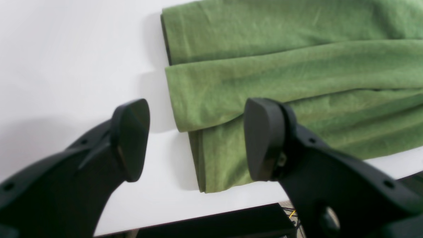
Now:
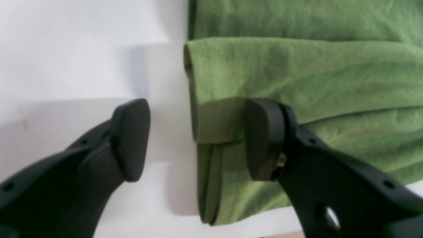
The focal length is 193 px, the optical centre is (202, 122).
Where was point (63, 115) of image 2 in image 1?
hidden
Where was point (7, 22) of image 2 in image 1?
[76, 86]
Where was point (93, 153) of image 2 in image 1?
on the gripper
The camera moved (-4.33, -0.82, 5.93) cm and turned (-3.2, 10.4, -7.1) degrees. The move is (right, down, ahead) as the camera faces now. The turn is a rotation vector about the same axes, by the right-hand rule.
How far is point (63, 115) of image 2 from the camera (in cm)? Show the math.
Match in image 1: hidden, so can't triangulate
Depth ≈ 11.7 cm
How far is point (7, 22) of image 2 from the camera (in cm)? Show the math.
Match in image 1: (76, 86)
Lens distortion: too large to triangulate
Depth ≈ 10.3 cm
